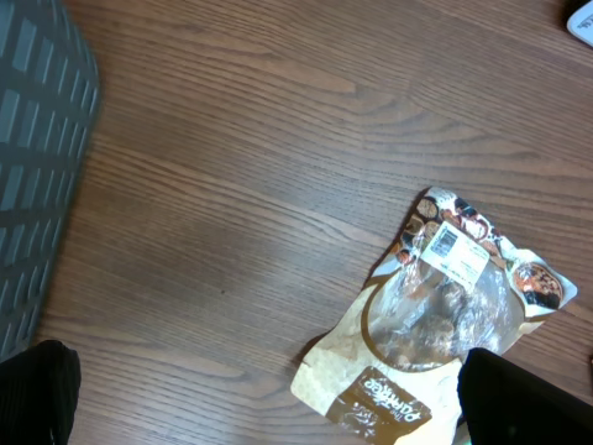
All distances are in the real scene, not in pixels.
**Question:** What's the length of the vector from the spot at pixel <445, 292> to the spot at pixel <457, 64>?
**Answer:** Roughly 209 mm.

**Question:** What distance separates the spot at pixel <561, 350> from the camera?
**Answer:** Roughly 408 mm.

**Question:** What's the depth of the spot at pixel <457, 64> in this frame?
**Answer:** Roughly 382 mm.

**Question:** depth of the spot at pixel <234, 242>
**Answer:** Roughly 365 mm.

